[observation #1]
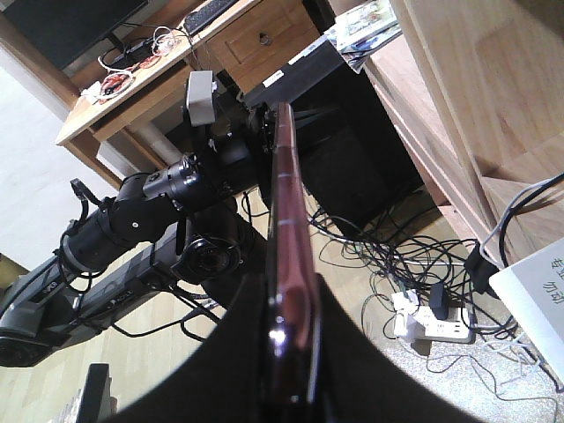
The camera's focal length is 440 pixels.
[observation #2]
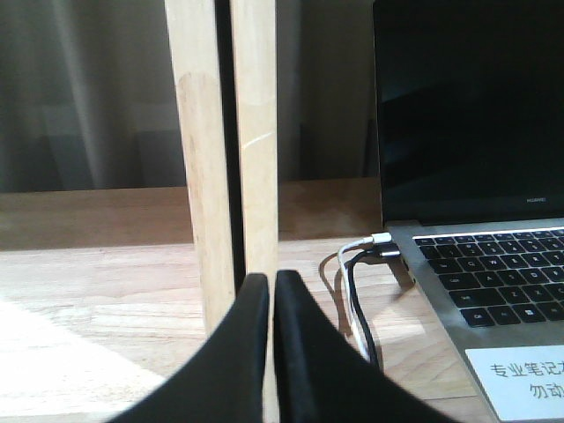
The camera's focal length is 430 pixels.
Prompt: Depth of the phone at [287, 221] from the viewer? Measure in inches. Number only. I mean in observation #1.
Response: 4.5

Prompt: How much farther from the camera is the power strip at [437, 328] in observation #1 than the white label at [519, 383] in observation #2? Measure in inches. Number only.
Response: 36.4

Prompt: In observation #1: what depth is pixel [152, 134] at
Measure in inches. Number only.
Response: 101.2

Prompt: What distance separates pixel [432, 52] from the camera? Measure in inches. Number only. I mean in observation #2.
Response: 16.1

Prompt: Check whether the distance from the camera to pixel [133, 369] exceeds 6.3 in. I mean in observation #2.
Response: Yes.

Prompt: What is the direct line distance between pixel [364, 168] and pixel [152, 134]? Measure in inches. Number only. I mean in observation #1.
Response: 61.3

